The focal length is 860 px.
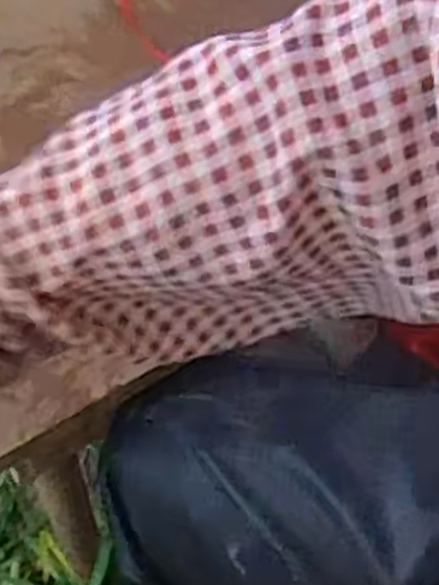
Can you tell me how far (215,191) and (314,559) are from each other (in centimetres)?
22.6

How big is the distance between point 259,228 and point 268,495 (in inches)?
7.70

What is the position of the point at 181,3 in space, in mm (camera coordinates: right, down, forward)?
(-29, -206, 627)

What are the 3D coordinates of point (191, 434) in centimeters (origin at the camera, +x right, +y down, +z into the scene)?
(-1.5, 7.3, 44.2)

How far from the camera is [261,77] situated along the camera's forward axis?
0.868 ft

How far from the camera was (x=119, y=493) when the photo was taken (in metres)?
0.454

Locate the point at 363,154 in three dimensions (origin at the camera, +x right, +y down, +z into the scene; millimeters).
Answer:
(42, -40, 263)

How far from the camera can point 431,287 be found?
0.289 metres

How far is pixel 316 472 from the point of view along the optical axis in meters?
0.425

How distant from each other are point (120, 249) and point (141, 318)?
0.183 feet

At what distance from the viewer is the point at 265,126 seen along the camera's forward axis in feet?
0.879

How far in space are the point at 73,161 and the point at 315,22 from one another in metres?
0.086

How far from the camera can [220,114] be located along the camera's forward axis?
26.9cm

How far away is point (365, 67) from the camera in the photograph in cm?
25.9

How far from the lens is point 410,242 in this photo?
0.278 meters

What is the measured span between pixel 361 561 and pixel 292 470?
0.052 meters

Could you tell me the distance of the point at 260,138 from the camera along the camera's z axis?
0.269 metres
